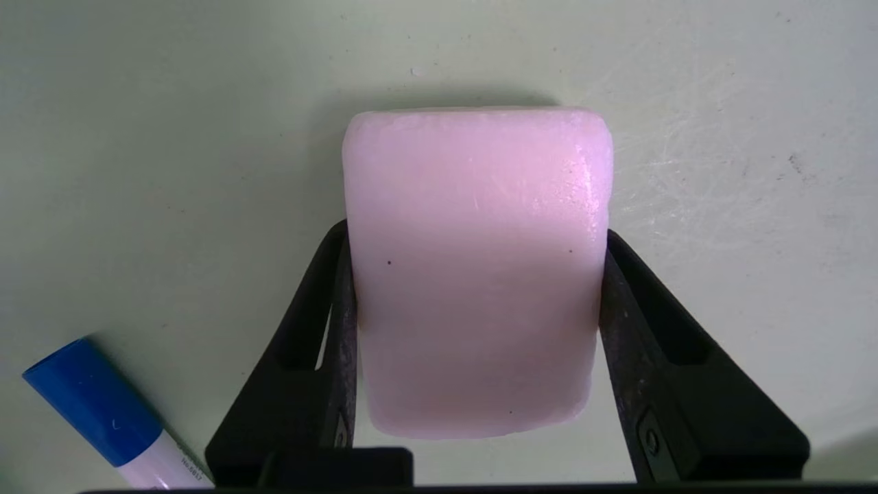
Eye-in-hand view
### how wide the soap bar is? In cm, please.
6.4

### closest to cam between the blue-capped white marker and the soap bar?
soap bar

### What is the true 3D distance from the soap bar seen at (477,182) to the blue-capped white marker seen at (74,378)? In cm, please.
12.5

